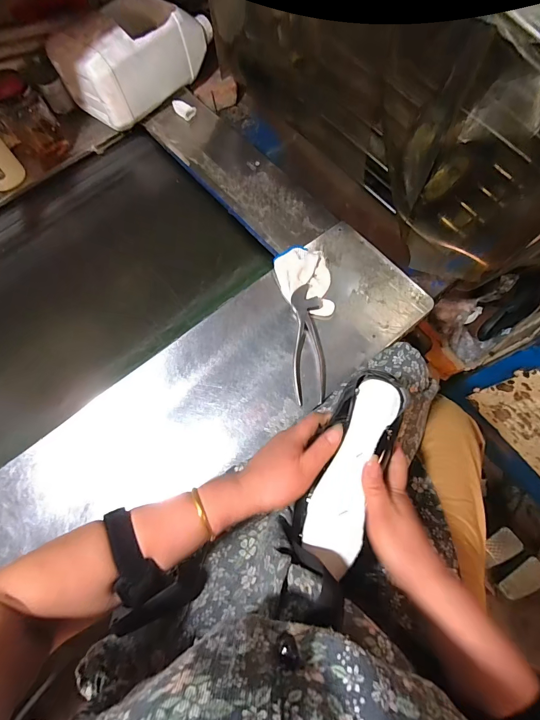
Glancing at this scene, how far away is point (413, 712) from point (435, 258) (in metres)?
0.664

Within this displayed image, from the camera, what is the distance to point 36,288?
0.640 m

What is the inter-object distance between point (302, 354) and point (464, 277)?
0.361m

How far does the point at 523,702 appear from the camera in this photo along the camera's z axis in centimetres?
25.8

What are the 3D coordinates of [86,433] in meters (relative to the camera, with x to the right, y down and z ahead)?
(-0.267, 0.108, 0.508)

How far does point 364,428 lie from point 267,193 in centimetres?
49.0

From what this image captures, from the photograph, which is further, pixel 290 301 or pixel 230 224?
pixel 230 224

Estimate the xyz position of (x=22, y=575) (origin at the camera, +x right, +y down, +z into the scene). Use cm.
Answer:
(-19.6, 17.1, 27.6)

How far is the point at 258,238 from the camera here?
631mm

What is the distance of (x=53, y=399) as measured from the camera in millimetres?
589

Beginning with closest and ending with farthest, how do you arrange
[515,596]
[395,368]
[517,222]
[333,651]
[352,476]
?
1. [333,651]
2. [352,476]
3. [395,368]
4. [517,222]
5. [515,596]

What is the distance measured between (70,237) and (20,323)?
0.611 feet

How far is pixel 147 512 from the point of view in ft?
1.077

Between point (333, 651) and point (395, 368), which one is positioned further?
point (395, 368)

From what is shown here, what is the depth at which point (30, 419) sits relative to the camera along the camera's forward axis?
57.7 cm

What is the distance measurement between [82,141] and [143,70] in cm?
19.1

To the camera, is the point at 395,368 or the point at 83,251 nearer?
the point at 395,368

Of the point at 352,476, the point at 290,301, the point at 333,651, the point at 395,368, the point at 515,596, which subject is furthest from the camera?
the point at 515,596

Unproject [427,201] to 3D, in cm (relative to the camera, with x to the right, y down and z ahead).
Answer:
(30.4, -30.6, 66.8)

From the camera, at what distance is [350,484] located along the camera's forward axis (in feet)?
1.200

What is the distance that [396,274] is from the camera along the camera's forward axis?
1.890 feet

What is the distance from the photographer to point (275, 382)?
536mm

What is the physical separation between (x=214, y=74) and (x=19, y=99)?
1.312 feet
